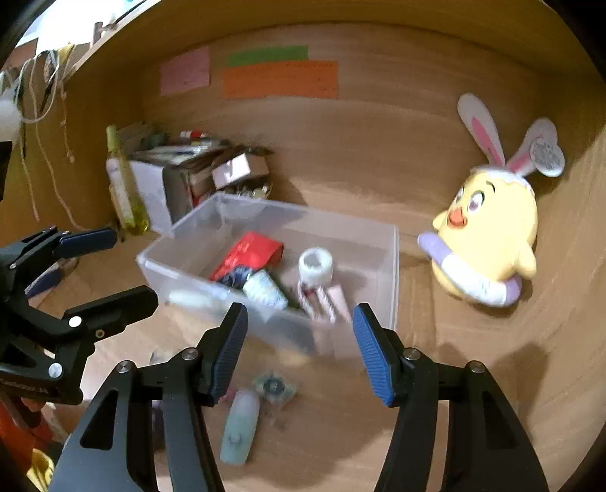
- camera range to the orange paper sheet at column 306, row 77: 29 cm
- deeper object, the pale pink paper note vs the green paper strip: the pale pink paper note
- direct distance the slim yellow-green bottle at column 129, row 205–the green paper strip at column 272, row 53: 36 cm
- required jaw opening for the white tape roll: 4 cm
